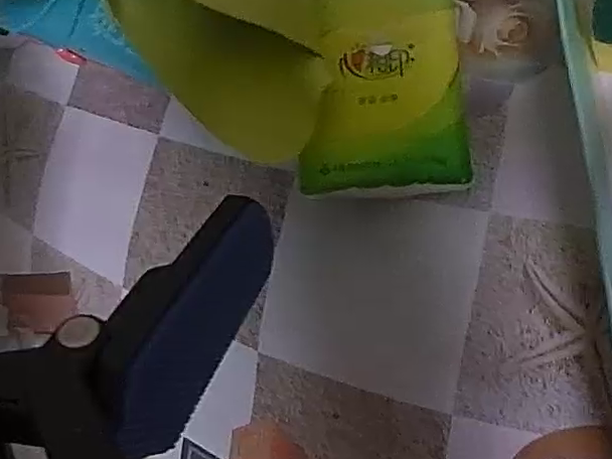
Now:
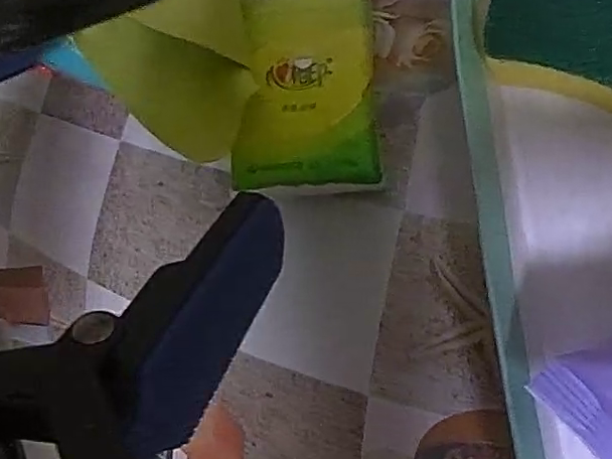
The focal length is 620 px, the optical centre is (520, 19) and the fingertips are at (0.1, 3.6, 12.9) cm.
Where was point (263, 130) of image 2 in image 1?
[337, 125]
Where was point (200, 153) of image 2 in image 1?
[263, 150]
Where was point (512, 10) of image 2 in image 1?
out of view
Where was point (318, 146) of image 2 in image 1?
[399, 143]
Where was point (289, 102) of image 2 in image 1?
[366, 93]
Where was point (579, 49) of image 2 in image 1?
out of view
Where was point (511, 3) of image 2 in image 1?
out of view
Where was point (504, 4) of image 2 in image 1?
out of view
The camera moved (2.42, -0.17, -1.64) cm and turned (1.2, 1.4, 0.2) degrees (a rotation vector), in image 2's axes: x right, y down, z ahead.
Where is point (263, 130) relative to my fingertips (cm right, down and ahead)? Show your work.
In image 1: (337, 125)
Lens distortion: too large to triangulate
Depth by eye ~ 16.9 cm
Right of the camera ~ -7.5 cm
Down from the camera ~ 3.2 cm
From the fingertips = (right, down, depth) - fingertips = (-7.5, 3.2, 16.9) - (0.1, 3.6, 12.9) = (-7.6, -0.4, 4.0) cm
Is that point where the fingertips would close? no
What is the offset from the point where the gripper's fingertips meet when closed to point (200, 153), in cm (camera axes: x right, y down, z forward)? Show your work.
In image 1: (263, 150)
Lens distortion: too large to triangulate
Depth by eye ~ 15.2 cm
Right of the camera ~ -8.8 cm
Down from the camera ~ 3.7 cm
From the fingertips = (right, down, depth) - fingertips = (-8.8, 3.7, 15.2) - (0.1, 3.6, 12.9) = (-8.9, 0.1, 2.3) cm
Is that point where the fingertips would close? no
